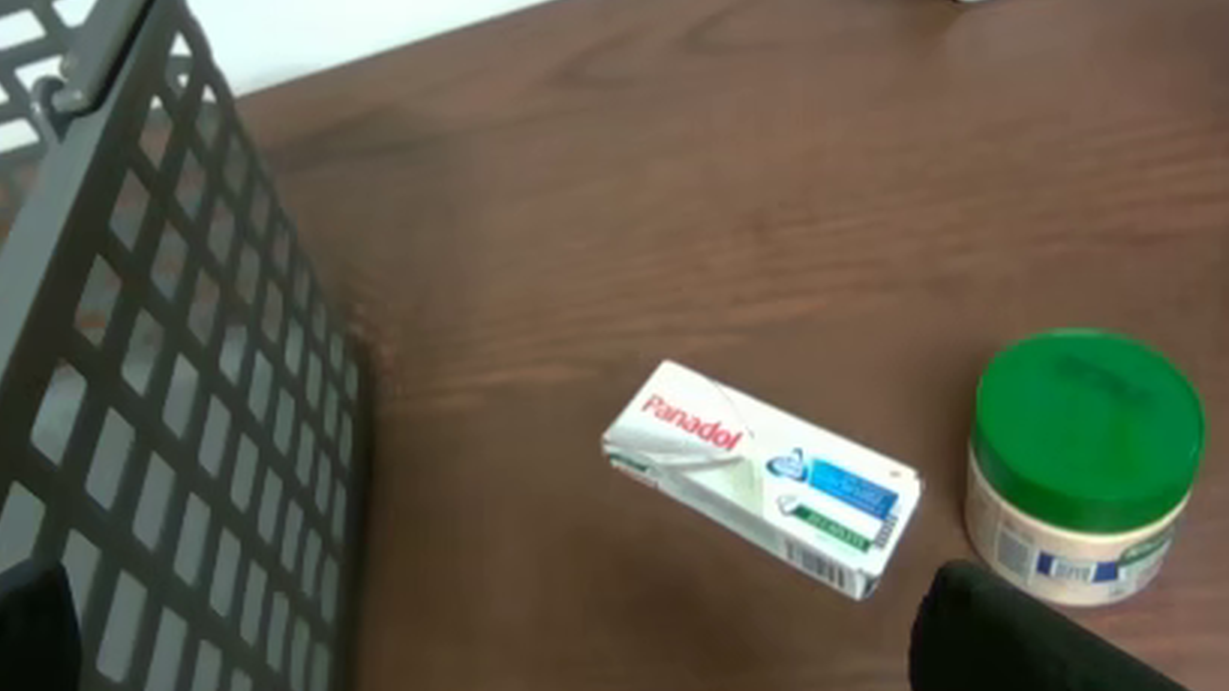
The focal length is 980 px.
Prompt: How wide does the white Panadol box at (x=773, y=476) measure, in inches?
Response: 2.0 in

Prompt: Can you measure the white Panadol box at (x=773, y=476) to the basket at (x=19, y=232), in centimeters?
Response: 28.9 cm

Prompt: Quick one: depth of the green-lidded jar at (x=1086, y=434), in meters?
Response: 0.307 m

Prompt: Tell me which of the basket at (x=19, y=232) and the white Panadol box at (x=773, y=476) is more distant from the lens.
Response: The white Panadol box

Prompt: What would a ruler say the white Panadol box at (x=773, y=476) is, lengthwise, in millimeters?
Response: 121 mm

